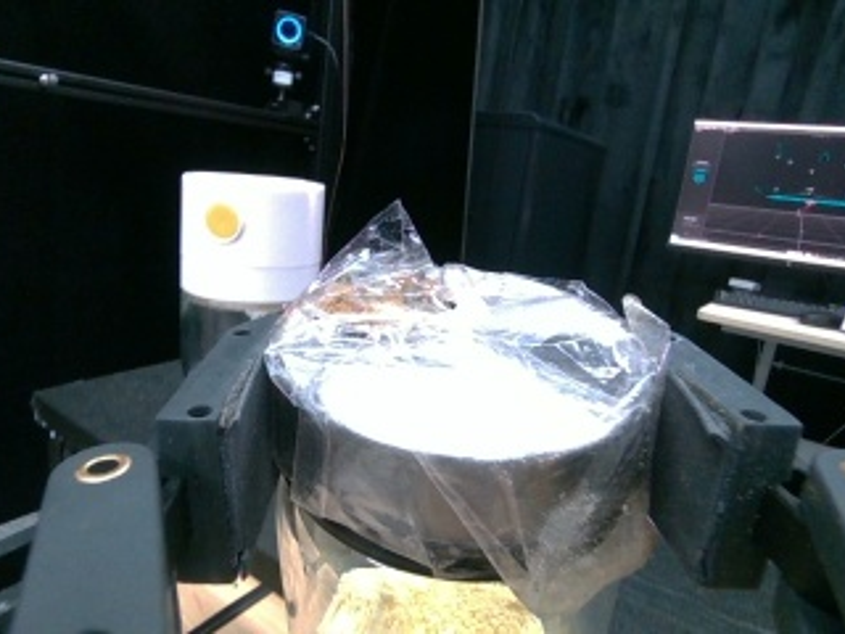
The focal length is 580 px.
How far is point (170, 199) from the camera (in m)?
1.241
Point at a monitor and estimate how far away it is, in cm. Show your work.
Pixel: (827, 196)
Endpoints: (810, 264), (825, 128)
Apparent size = √((825 - 810)² + (264 - 128)²) = 137 px
True size ≈ 34.4 cm
Distance from the camera = focal length · true size / apparent size = 580 · 34.4 / 137 = 145.6 cm
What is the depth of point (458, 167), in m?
1.379
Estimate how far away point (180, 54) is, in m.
1.209
